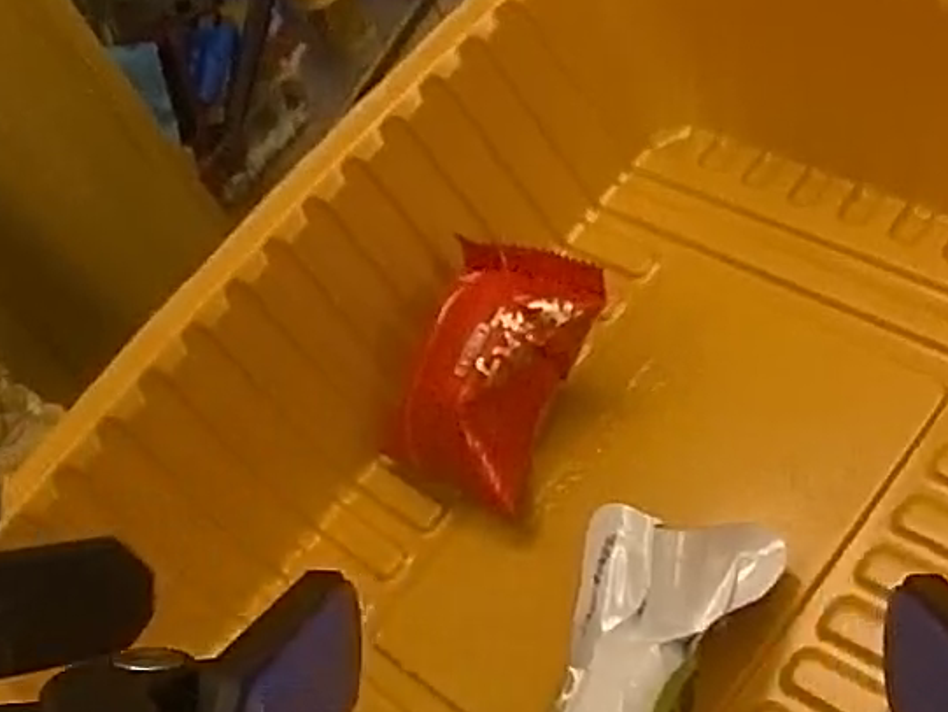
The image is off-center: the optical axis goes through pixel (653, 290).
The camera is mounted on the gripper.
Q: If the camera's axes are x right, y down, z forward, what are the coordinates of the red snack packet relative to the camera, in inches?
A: -1.1, 0.8, 12.0
